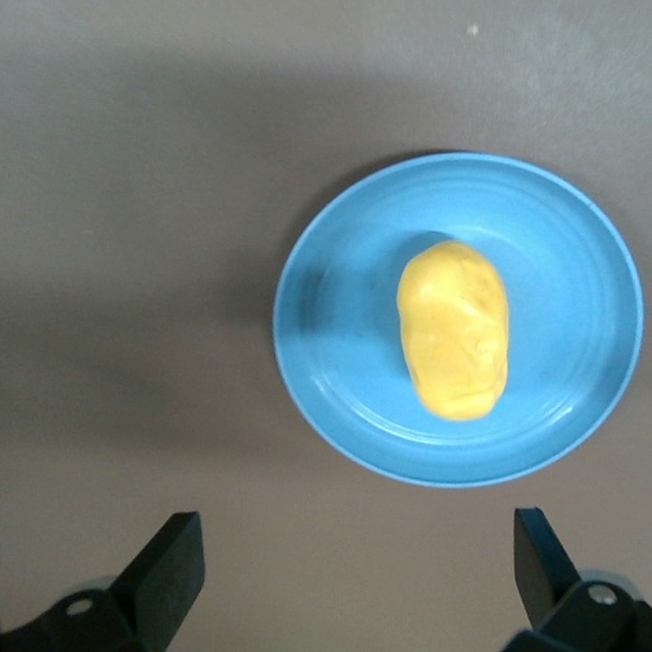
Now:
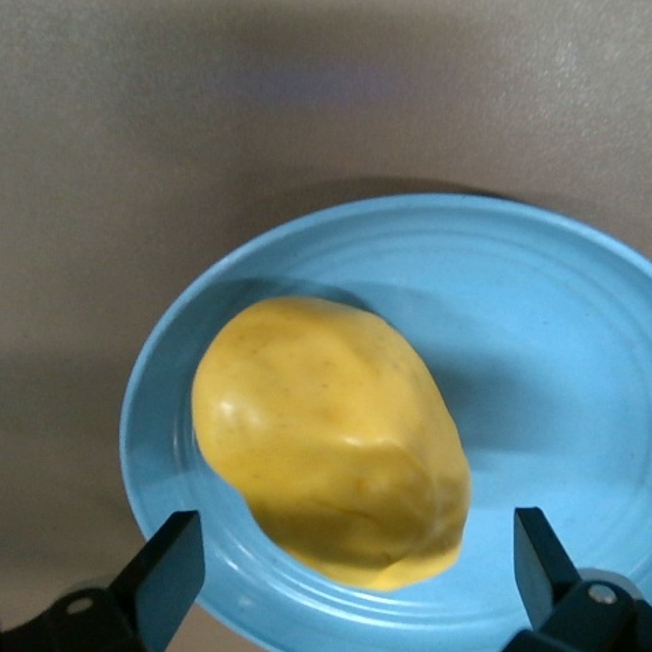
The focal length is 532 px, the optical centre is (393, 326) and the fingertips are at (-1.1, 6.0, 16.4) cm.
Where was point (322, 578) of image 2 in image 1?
[426, 412]
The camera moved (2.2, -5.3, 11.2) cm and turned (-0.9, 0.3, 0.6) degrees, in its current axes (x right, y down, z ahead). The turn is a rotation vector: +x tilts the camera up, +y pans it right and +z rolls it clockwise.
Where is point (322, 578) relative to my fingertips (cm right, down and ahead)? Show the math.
Same point in image 1: (426, 412)
Lens distortion: small
Corrected for the turn = (426, 412) rotated by (0.9, -0.3, -0.6) degrees = (424, 403)
Parallax in y = 403 − 578 = -175 px
Pixels from centre = 403 − 326 = 77 px
Depth = (focal length × move down − pixels from centre × move ahead) / parallax = (532 × (-5.3) − 77 × 11.2) / (-175) = (-2819.6 − 862.4) / (-175) = -3682 / (-175) = 21.0 cm
Right of the camera = (x − centre x) × depth / focal length = (322 − 393) × 21.0 / 532 = -2.8 cm
Down from the camera = (y − centre y) × depth / focal length = (578 − 326) × 21.0 / 532 = 9.9 cm
From the fingertips = (right, down, depth) − fingertips = (-2.8, 9.9, 21.0) − (-1.1, 6.0, 16.4) = (-1.7, 3.9, 4.6) cm
Between the fingers? no
